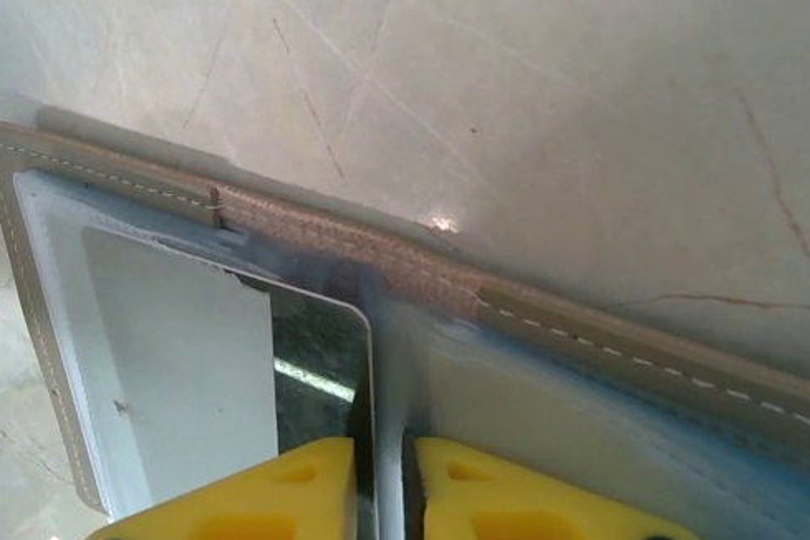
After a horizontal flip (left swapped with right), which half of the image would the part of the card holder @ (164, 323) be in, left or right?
Right
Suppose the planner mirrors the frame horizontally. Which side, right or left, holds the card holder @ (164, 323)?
Right
